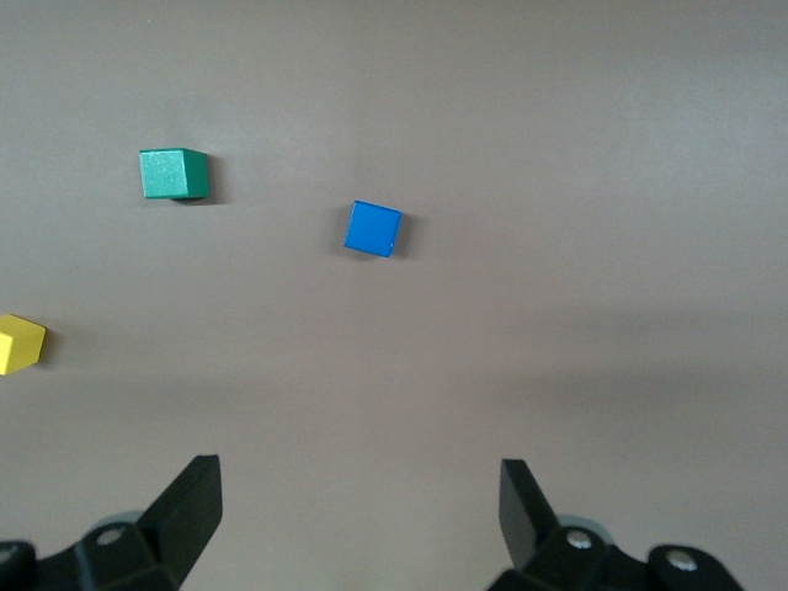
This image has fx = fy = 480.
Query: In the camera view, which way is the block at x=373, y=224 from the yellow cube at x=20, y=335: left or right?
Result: right
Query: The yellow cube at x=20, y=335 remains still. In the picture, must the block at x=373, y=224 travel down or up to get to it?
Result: down
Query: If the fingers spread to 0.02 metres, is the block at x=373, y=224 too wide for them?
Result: yep
